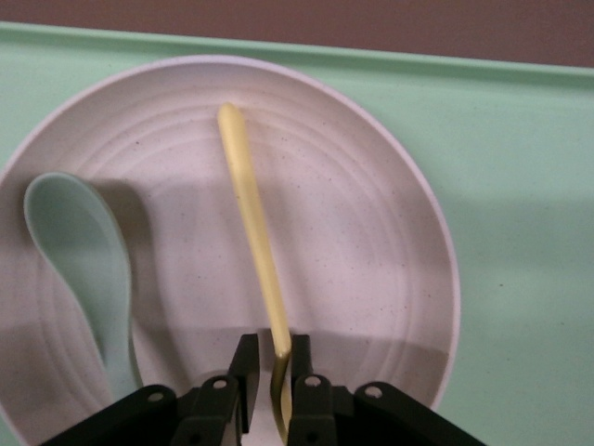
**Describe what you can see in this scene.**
A round plate sits on a tray, with a spoon resting on its left side. Gripper jaws at the bottom of the view are around a slim utensil whose handle extends over the plate.

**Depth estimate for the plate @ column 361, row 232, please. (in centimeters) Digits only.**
16.2

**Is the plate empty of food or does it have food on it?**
Empty of food

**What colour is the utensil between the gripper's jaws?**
It is pale yellow.

